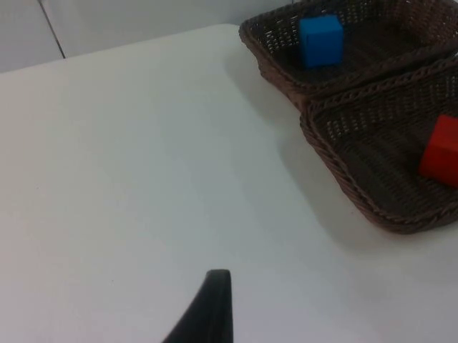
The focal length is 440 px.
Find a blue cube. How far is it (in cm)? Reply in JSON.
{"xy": [320, 32], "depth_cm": 58.7}
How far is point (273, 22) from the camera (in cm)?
62.9
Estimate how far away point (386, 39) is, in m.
0.657
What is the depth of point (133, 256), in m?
0.466
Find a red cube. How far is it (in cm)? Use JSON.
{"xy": [439, 161], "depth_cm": 46.0}
